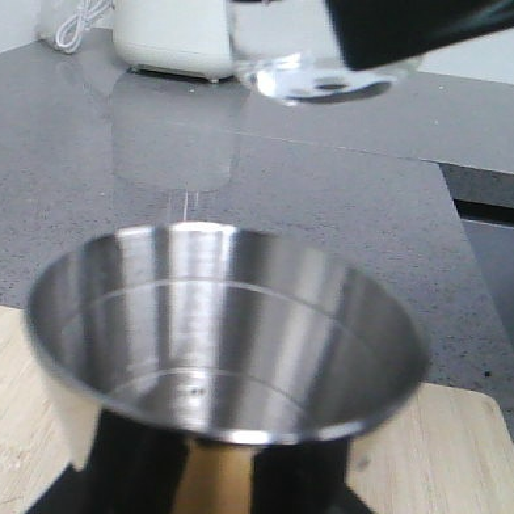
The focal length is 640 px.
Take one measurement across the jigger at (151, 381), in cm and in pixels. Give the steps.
Actual size ≈ 4.2 cm
Opposite edges: (29, 301), (332, 501)
Size in pixels = √((332 − 29)² + (501 − 301)²) = 363 px
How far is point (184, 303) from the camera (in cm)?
9.8
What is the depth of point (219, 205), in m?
0.552
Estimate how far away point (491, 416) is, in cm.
30.5
